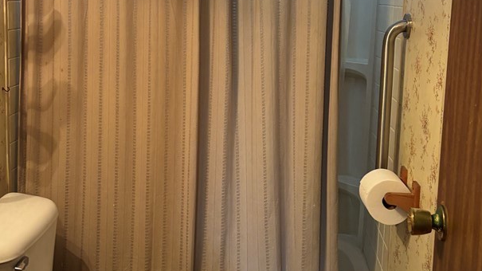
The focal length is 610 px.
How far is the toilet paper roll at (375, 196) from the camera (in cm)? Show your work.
Edge pixels: (383, 169), (383, 225)
Real span: about 16.5 cm
Span in the image = 225 - 169 = 56 px
Depth = focal length * real span / span in the image = 610 * 16.5 / 56 = 179.7 cm
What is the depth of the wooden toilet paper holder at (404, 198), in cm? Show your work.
Edge pixels: (402, 166), (402, 210)
Real span: about 12.8 cm
Span in the image = 210 - 166 = 44 px
Depth = focal length * real span / span in the image = 610 * 12.8 / 44 = 177.5 cm
